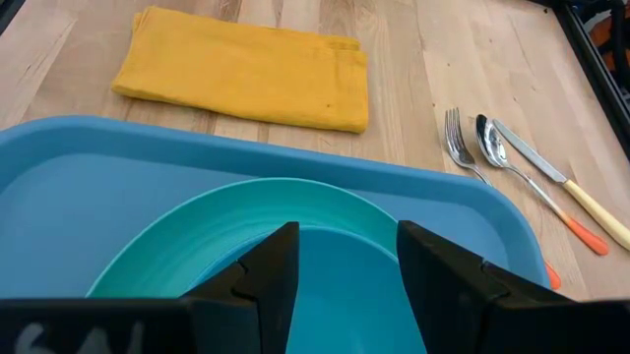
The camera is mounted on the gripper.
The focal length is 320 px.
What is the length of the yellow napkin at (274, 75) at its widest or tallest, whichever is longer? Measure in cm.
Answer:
22.9 cm
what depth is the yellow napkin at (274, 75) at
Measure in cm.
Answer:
32.1 cm
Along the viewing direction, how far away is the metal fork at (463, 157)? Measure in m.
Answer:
0.347 m
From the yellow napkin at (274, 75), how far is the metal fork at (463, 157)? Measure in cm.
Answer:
22.0 cm
